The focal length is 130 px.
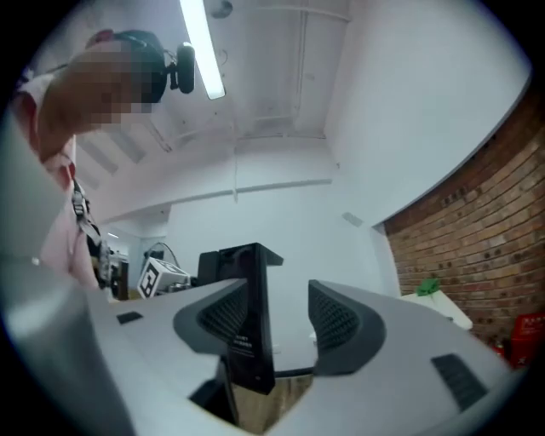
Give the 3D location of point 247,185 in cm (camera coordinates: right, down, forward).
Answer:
(-36.0, -39.3, 158.1)

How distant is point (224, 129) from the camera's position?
1841 mm

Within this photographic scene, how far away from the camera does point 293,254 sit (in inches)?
50.05

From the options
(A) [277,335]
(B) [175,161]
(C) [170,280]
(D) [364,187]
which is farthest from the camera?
(B) [175,161]

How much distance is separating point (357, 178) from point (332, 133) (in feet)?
2.734

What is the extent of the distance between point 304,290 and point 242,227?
0.928 meters

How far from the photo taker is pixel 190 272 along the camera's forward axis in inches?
49.12

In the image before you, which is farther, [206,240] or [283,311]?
[206,240]

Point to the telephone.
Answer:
(259, 315)

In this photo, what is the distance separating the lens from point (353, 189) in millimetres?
1371

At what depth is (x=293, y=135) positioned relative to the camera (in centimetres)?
189.0

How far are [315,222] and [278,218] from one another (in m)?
0.412

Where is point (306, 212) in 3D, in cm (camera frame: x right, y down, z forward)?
(35.8, -4.2, 144.2)

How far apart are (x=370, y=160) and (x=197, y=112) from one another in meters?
2.537

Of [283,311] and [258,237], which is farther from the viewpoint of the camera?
[258,237]

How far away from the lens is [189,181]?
1.694 meters

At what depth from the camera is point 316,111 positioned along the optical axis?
1563 mm

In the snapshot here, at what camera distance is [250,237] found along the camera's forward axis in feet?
4.497
